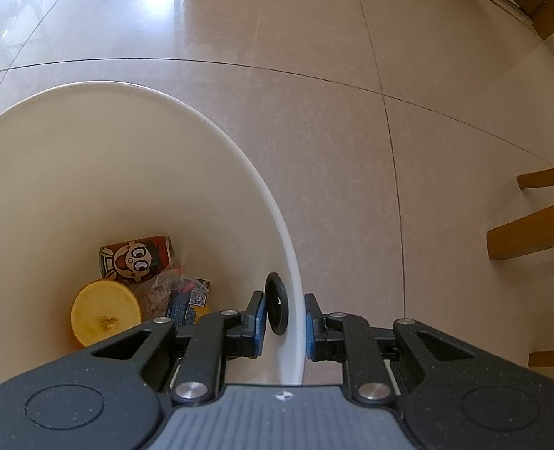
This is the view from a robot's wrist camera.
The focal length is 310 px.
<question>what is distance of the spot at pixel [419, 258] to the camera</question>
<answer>Somewhere near 47.2 centimetres.</answer>
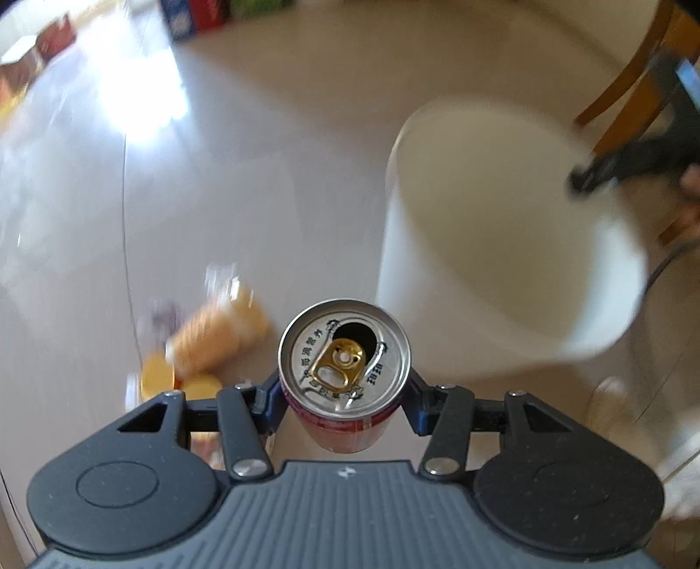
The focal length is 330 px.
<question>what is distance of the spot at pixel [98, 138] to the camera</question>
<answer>Somewhere near 61.1 centimetres.</answer>
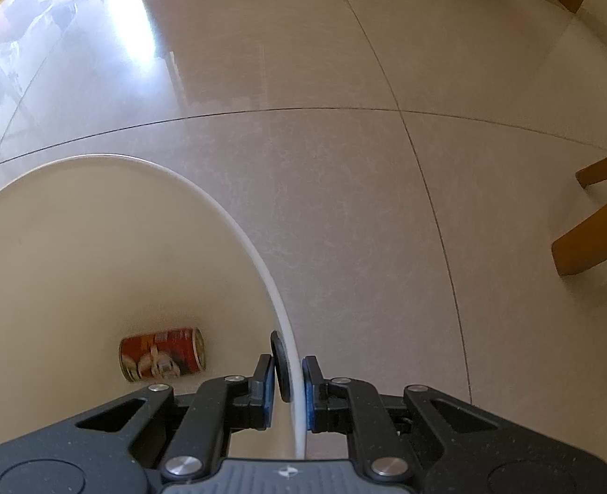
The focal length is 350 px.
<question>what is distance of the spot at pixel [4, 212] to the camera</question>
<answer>Somewhere near 14.2 centimetres.</answer>
